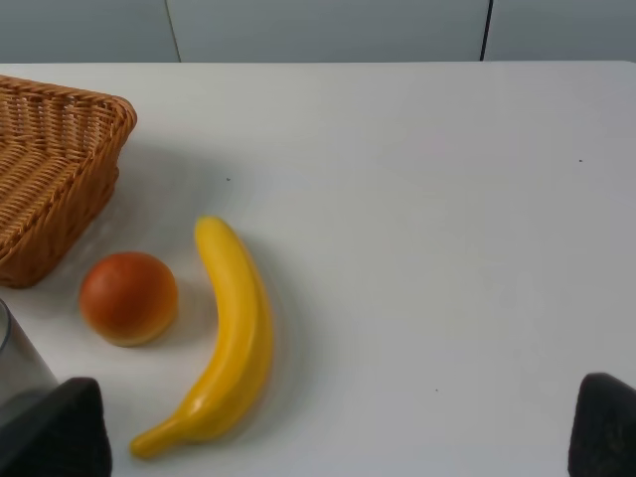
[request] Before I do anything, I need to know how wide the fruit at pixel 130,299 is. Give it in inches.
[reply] Best guess: 2.5 inches.
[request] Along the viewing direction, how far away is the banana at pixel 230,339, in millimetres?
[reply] It's roughly 385 millimetres from the lens.
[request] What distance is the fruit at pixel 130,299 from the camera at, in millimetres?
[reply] The depth is 403 millimetres.
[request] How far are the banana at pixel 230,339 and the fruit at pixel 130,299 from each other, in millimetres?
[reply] My estimate is 75 millimetres.
